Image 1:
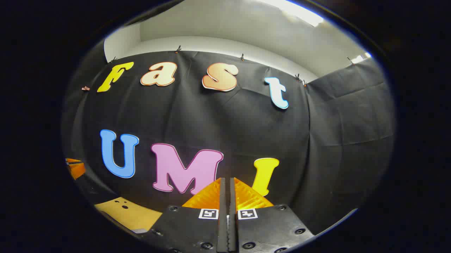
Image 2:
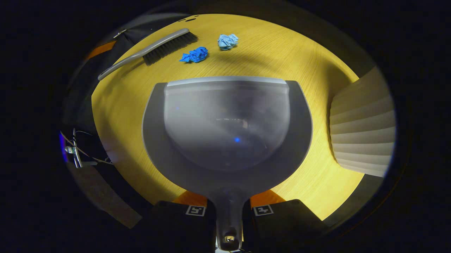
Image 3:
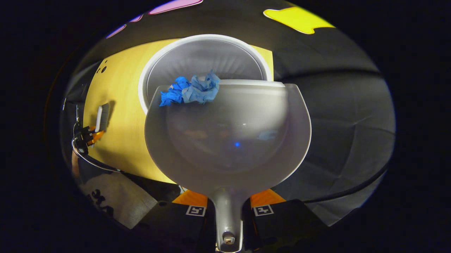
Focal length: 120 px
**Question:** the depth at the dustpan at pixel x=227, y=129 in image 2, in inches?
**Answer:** 5.9 inches

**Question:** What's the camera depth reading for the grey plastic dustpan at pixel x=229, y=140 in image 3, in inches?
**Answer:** 6.2 inches

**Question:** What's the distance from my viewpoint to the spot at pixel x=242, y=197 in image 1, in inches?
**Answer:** 3.5 inches

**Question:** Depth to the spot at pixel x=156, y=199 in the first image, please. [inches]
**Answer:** 15.9 inches

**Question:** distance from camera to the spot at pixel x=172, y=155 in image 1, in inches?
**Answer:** 18.3 inches

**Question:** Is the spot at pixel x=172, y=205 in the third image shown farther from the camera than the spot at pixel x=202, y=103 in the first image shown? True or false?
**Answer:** False

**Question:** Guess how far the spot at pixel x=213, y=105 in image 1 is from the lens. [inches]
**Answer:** 20.8 inches

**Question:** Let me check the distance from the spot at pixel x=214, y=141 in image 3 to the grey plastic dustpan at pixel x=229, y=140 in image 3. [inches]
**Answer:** 0.8 inches

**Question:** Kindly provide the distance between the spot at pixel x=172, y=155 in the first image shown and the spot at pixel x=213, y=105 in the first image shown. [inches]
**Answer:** 12.8 inches

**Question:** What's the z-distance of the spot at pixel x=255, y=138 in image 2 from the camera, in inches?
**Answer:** 5.9 inches

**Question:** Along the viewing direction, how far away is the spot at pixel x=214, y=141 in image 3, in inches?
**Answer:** 6.2 inches

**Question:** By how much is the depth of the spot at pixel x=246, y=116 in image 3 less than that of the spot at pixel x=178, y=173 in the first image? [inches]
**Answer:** 11.7 inches

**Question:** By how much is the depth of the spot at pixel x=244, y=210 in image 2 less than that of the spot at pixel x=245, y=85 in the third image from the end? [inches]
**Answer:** 20.7 inches

